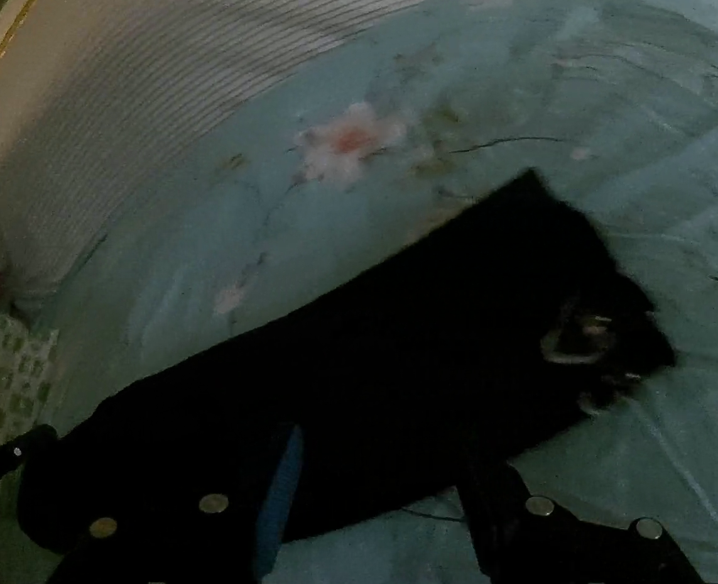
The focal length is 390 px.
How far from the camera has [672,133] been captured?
185 millimetres

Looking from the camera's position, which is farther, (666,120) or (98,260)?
(98,260)

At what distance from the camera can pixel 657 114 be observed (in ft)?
0.649

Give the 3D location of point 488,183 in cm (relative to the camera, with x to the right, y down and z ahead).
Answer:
(9.2, -8.0, 26.4)

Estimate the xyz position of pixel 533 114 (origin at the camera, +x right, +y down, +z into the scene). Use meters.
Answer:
(0.138, -0.149, 0.270)

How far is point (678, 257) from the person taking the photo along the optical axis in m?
0.157

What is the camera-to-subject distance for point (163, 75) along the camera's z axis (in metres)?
0.438

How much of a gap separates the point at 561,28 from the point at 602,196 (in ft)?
0.761

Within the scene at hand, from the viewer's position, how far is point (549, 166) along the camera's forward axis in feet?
0.786

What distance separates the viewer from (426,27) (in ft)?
1.289

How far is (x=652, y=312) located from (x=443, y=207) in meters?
0.163

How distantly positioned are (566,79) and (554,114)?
50 mm

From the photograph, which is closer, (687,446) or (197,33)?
(687,446)

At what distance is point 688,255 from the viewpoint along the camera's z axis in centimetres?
15.3

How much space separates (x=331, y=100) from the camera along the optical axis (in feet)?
1.388

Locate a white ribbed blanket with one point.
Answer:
[159,43]

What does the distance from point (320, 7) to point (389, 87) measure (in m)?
0.175

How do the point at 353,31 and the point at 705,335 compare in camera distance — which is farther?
the point at 353,31
